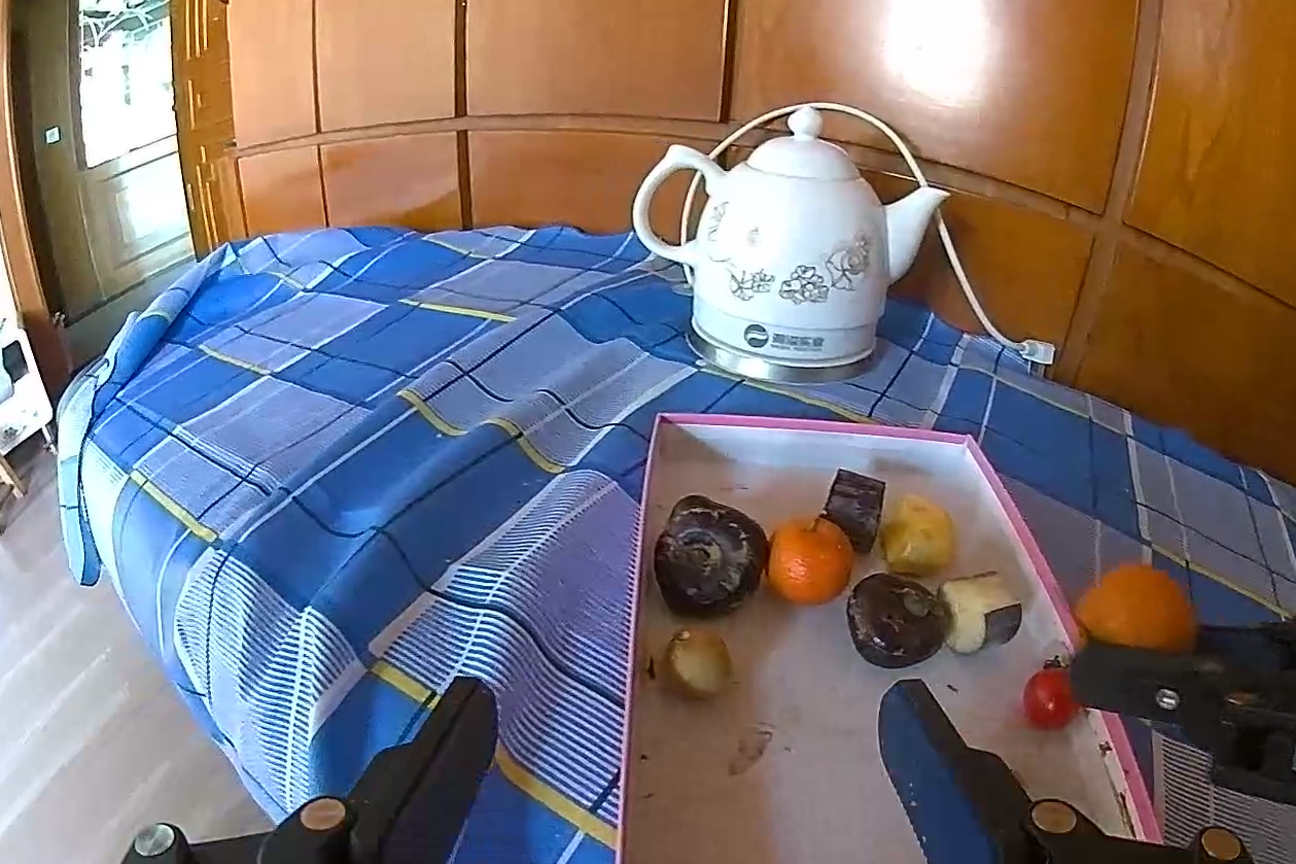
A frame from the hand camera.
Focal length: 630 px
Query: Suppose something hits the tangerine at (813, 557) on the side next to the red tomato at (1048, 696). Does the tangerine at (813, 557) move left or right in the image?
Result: left
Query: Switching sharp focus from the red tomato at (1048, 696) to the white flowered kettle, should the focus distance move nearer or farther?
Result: farther
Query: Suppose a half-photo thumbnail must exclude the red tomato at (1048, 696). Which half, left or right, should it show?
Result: left
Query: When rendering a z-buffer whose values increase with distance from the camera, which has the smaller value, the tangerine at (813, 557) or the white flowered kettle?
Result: the tangerine
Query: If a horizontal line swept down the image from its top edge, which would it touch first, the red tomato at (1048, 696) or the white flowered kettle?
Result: the white flowered kettle
